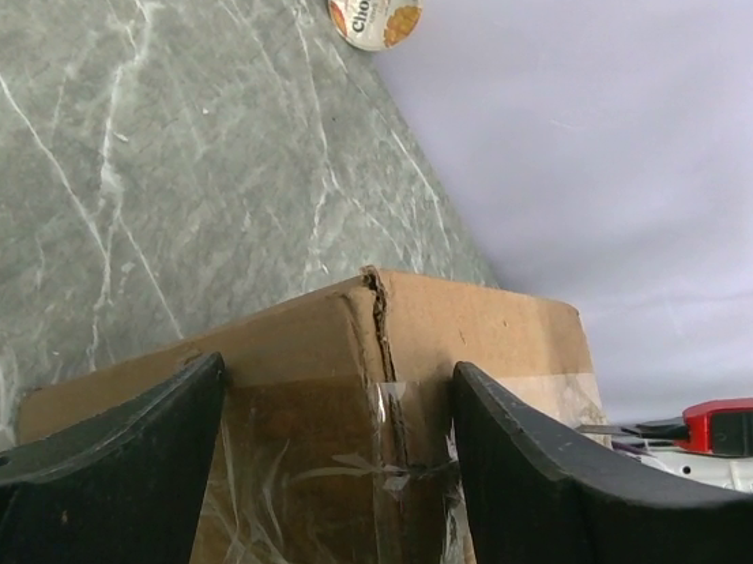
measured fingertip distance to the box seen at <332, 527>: 0.04 m
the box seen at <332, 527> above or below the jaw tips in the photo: below
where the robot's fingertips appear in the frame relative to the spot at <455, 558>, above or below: above
